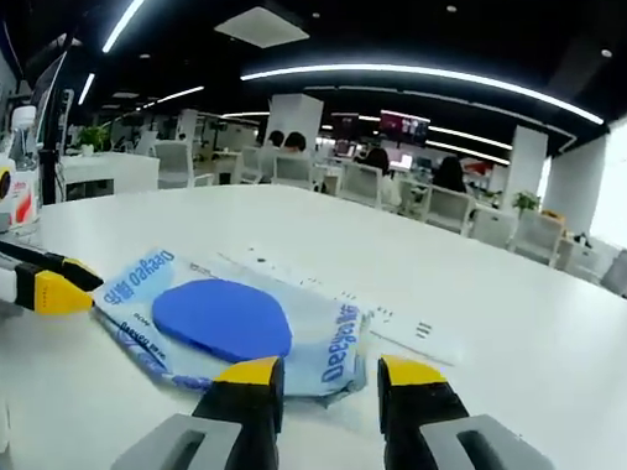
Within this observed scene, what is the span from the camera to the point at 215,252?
317 mm

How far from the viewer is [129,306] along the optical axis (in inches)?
6.38

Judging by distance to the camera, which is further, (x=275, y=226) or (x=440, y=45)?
(x=440, y=45)

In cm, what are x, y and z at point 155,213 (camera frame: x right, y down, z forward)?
(-30.0, -4.3, 43.3)

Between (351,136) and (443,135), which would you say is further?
(443,135)

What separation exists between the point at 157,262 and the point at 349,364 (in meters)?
0.193

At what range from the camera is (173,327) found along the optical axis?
15.5cm

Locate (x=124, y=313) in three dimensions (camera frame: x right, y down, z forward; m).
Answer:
(-0.141, 0.056, 0.151)

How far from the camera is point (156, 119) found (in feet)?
15.024

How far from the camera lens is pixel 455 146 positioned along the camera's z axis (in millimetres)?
4580

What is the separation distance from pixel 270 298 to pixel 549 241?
2.701 m

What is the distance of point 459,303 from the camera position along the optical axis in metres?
0.279

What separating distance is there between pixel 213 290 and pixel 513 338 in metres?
0.308

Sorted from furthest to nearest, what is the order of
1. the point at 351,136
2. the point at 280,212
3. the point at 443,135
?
the point at 443,135 → the point at 351,136 → the point at 280,212

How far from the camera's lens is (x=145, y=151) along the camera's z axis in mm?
2103

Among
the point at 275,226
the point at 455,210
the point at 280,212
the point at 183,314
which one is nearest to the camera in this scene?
the point at 183,314

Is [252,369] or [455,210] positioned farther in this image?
[455,210]

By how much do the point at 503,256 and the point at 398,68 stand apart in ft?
13.056

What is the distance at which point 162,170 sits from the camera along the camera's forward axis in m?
2.079

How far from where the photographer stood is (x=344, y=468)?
0.298ft

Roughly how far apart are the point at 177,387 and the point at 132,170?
6.733 ft

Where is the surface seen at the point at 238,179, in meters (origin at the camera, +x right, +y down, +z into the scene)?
(-1.190, -0.870, 3.979)

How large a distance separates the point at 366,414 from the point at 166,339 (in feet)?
0.453
